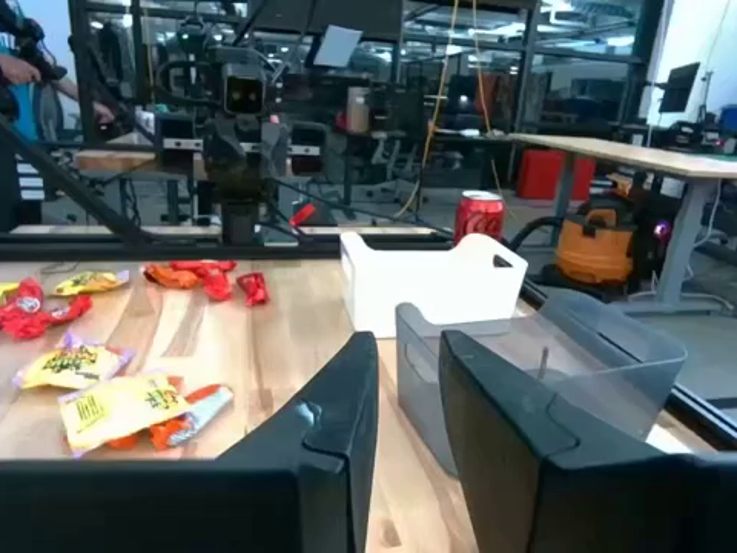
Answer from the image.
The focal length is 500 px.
is the camera less than 1 foot away from the point at (117, 234)
Write 1 for yes and 0 for no. -> 0
Calculate the distance from the point at (510, 172) to the point at (518, 109). Tell me briefly. -> Estimated: 2.4 feet.
Which is nearer to us in this shot, the point at (472, 476) or the point at (591, 51)? Tell me briefly. -> That's the point at (472, 476).
From where the camera stands, is the point at (470, 142) or the point at (619, 192) closer? Tell me briefly. -> It looks like the point at (619, 192) is nearer.
Camera distance of the point at (510, 172)? Tell me briefly. -> Somewhere near 15.9 feet.
Please tell me the depth of the point at (518, 109) as seen from the camera. Tell me briefly. -> It's about 14.0 feet away.
